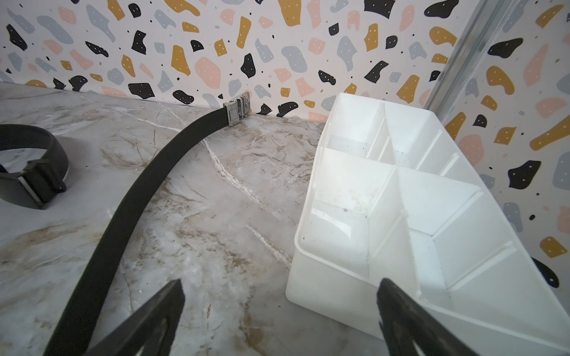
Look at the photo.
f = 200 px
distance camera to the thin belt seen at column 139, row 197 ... 22.1 cm
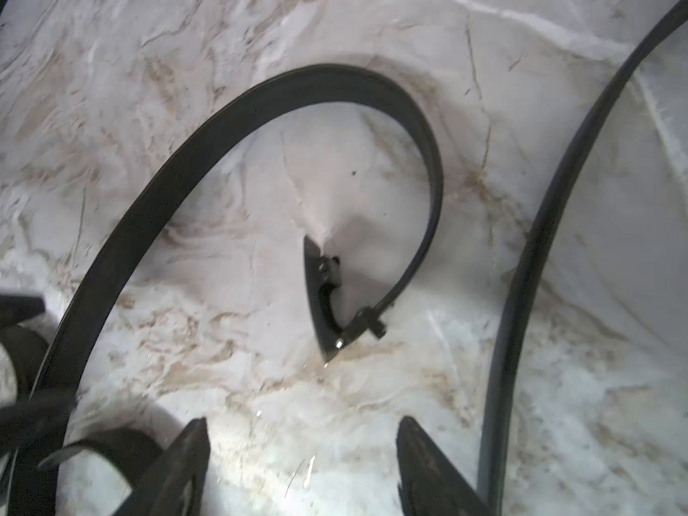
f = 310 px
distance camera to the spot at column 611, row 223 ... 18.8 cm
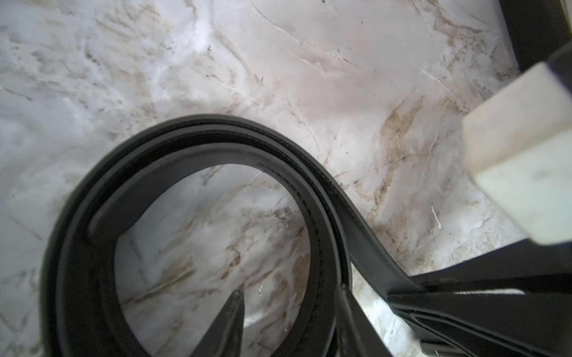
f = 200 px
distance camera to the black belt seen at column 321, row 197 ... 10.3 cm
